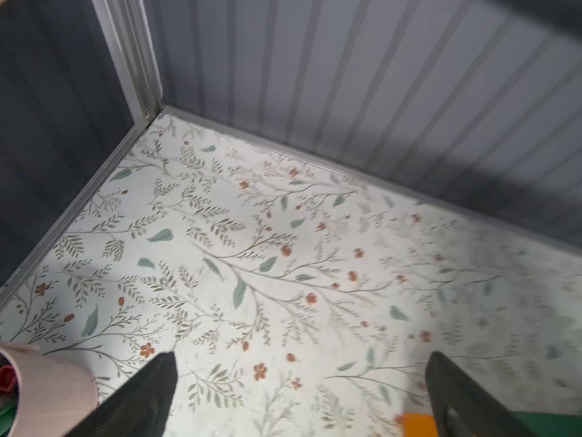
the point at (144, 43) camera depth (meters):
0.414
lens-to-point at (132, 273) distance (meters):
0.330
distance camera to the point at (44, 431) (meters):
0.183
